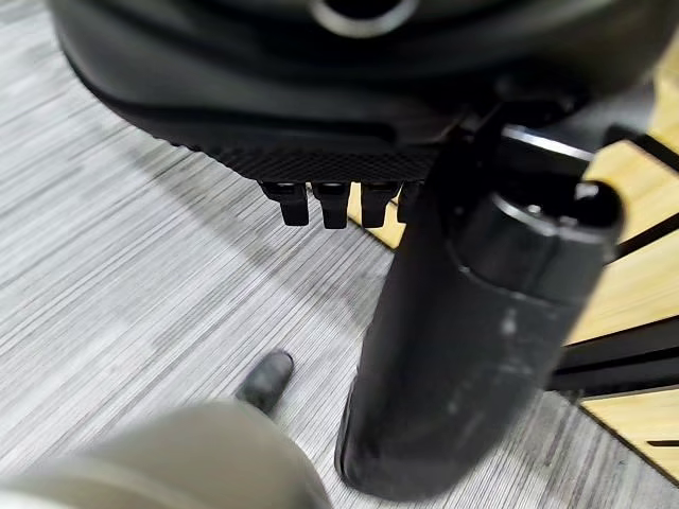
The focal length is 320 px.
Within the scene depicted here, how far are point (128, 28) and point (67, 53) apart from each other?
0.02 metres

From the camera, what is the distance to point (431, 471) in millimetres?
79

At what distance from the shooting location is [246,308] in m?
0.63

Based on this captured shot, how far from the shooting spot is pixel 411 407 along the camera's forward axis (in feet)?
0.23

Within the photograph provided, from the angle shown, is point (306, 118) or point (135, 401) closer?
point (306, 118)

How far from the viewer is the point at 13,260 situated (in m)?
0.60

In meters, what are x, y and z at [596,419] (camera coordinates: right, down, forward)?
(0.514, 0.326, 0.704)

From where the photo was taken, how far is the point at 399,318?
66 millimetres

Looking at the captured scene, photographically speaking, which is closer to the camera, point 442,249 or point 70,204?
point 442,249

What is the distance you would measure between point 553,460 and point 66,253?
1.04m

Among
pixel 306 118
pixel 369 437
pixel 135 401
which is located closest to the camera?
pixel 306 118

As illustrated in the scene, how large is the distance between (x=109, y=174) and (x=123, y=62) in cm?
85.8

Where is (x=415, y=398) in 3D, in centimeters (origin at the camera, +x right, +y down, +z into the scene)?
(1.2, 2.7, 6.8)

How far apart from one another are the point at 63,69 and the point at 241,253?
2.386ft

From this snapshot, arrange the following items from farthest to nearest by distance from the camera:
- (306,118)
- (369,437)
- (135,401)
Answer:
(135,401), (369,437), (306,118)

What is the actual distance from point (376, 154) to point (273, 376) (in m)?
0.55

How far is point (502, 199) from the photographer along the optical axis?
0.05 meters

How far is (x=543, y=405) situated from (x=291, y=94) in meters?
0.83

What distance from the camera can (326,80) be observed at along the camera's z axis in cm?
4.7

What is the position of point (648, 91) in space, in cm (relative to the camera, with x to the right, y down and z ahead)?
(4.6, -2.8, 5.1)

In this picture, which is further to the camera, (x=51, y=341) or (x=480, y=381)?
(x=51, y=341)

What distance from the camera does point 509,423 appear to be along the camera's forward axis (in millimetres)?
71

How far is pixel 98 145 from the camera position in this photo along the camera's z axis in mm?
734
